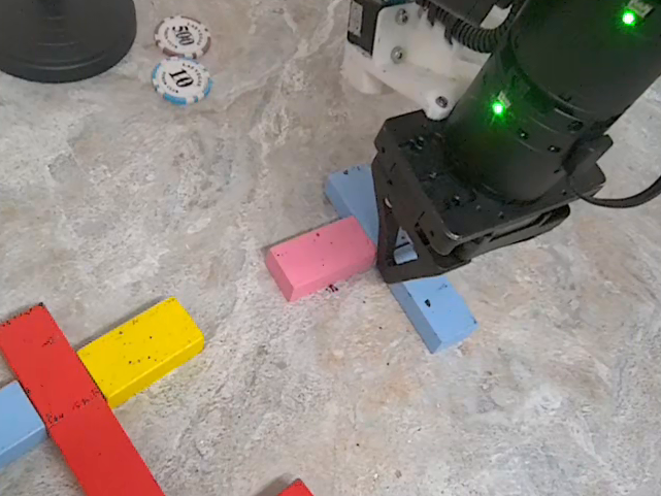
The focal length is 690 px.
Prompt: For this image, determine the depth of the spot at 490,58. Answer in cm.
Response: Around 32.0 cm.

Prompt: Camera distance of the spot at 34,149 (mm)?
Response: Approximately 414 mm.

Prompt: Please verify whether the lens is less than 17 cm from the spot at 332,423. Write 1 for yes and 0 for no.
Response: 0

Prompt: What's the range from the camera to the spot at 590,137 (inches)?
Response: About 12.6 in from the camera.

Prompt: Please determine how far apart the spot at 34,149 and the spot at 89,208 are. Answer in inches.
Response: They're about 2.1 in apart.

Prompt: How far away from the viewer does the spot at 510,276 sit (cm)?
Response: The depth is 45.3 cm.

